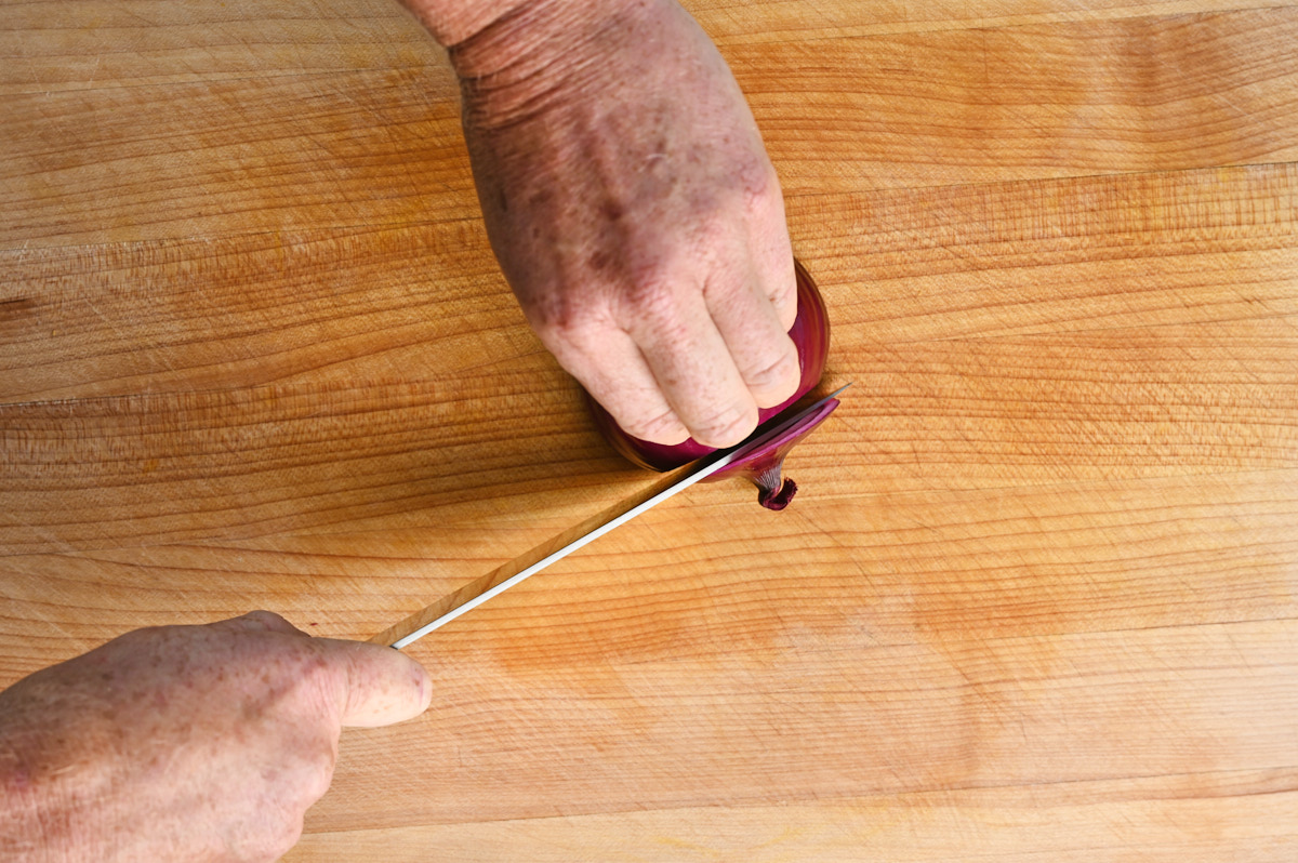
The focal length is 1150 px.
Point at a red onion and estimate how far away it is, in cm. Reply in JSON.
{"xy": [771, 450], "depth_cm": 39.7}
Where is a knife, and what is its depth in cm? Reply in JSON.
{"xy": [617, 519], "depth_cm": 40.3}
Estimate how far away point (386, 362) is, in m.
0.43
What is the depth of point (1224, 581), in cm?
44.2
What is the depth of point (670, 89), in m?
0.33
